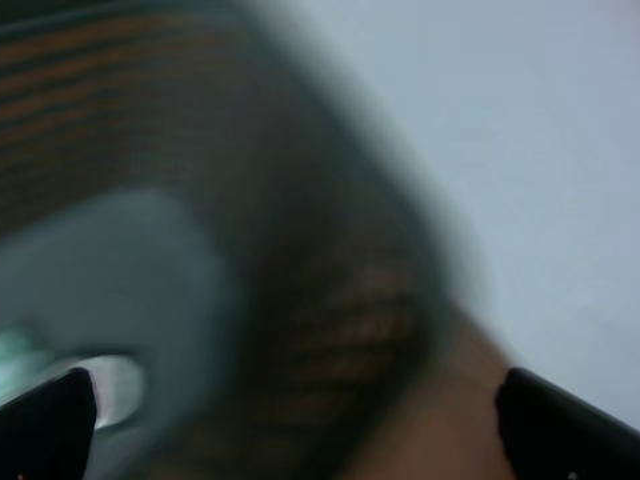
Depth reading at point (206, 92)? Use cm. 33.8
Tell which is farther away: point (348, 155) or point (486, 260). point (486, 260)
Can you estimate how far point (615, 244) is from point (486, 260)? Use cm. 15.2
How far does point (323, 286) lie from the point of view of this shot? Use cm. 36.7
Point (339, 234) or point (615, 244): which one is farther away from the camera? point (615, 244)
